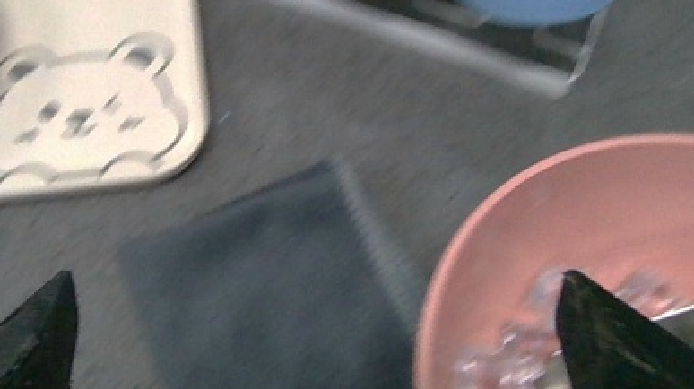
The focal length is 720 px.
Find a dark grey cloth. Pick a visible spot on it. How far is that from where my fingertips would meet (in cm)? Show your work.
Where the fingertips would meet: pixel (303, 290), depth: about 10.0 cm
Dark grey cloth: pixel (278, 302), depth: about 32.3 cm
Forward = object depth - fingertip depth = 32.3 - 10.0 = 22.3 cm
Right of the fingertips: about 0.6 cm
Down from the fingertips: about 5.5 cm
Total distance = sqrt(forward^2 + right^2 + down^2) = sqrt(22.3^2 + 0.6^2 + 5.5^2) = 23.0 cm
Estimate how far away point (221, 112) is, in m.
0.406
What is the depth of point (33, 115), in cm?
40.9
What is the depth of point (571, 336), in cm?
9.8
